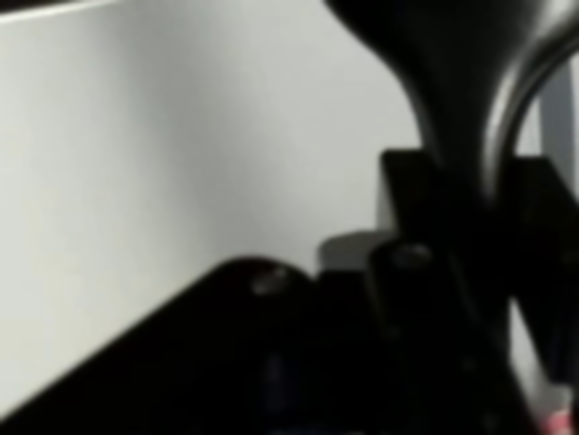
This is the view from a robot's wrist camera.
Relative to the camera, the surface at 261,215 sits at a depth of 14 inches.
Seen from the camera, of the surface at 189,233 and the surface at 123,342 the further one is the surface at 189,233.
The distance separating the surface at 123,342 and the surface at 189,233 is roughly 10 inches.
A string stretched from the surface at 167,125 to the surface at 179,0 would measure 2 inches.
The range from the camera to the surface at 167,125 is 14 inches.
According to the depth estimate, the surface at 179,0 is 13 inches from the camera.
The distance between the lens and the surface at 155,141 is 14 inches.
